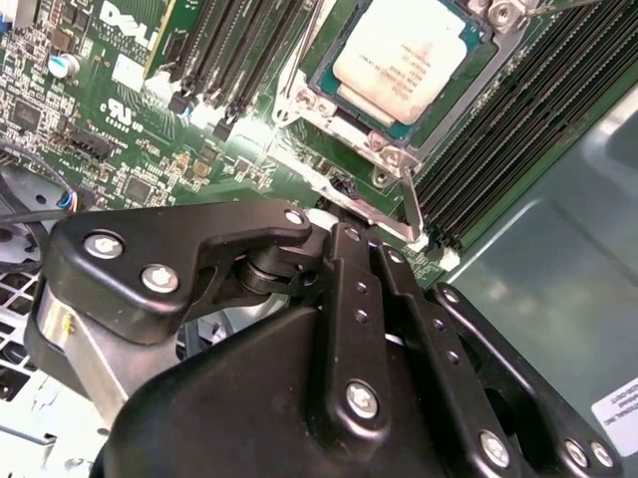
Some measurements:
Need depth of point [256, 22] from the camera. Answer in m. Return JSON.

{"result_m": 0.159}

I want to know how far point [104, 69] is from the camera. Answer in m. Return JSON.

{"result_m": 0.174}

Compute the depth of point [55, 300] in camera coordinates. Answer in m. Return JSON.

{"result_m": 0.073}

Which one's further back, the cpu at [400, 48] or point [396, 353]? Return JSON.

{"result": "cpu at [400, 48]"}

